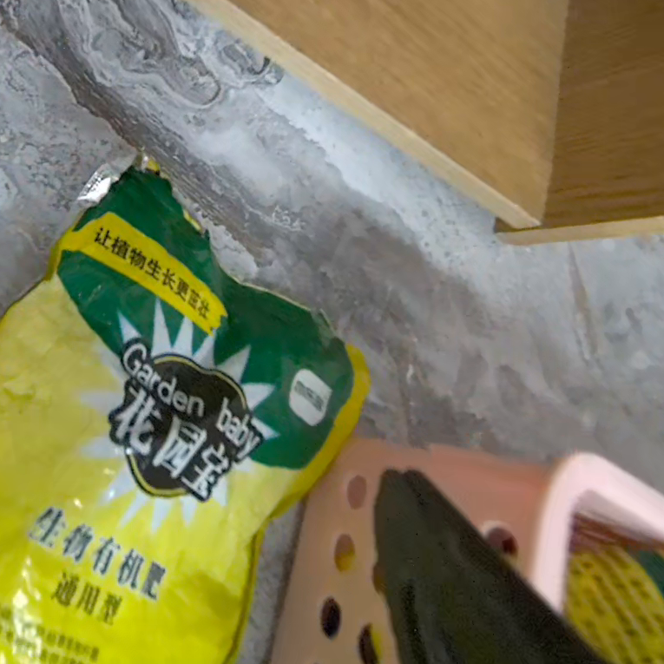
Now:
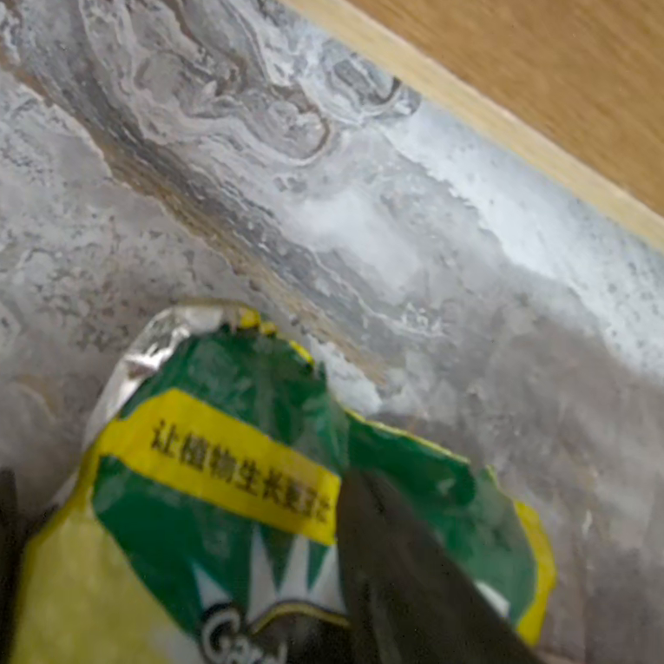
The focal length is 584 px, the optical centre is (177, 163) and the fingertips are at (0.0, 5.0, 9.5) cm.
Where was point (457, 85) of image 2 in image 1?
[296, 55]
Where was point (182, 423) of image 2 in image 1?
[113, 230]
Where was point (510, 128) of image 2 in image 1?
[334, 86]
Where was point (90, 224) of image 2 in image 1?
[62, 131]
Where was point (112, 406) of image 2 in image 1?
[77, 222]
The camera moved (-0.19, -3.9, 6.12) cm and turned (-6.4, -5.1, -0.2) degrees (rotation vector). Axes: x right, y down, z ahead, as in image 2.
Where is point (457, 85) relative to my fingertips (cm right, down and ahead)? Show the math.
Same point in image 1: (296, 55)
Lens distortion: small
Corrected for the turn = (296, 55) rotated by (6.4, 5.1, 0.2) degrees = (356, -17)
Disparity in y = -17 - 85 = -102 px
Pixels from centre = -17 - 163 = -180 px
Depth = (focal length * move down - pixels from centre * move ahead) / disparity = (584 * (-3.9) - (-180) * 6.12) / (-102) = (-2277.6 - (-1101.6)) / (-102) = -1176 / (-102) = 11.5 cm
Right of the camera = (x - centre x) * depth / focal length = (457 - 177) * 11.5 / 584 = 5.5 cm
Down from the camera = (y - centre y) * depth / focal length = (85 - 163) * 11.5 / 584 = -1.5 cm
Offset = (right, down, depth) - fingertips = (5.5, -1.5, 11.5) - (0.0, 5.0, 9.5) = (5.5, -6.5, 2.0) cm
Between the fingers? no
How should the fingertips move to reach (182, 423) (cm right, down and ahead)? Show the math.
Same point in image 1: (113, 230)
Lens distortion: small
Corrected for the turn = (113, 230) rotated by (6.4, 5.1, 0.2) degrees = (165, 164)
Disparity in y = 164 - 423 = -259 px
Pixels from centre = 164 - 163 = 1 px
Depth = (focal length * move down - pixels from centre * move ahead) / disparity = (584 * (-3.9) - 1 * 6.12) / (-259) = (-2277.6 - 6.12) / (-259) = -2283.72 / (-259) = 8.8 cm
Right of the camera: about 0.1 cm
Down from the camera: about 3.7 cm
Offset = (right, down, depth) - fingertips = (0.1, 3.7, 8.8) - (0.0, 5.0, 9.5) = (0.1, -1.3, -0.7) cm
Between the fingers? maybe
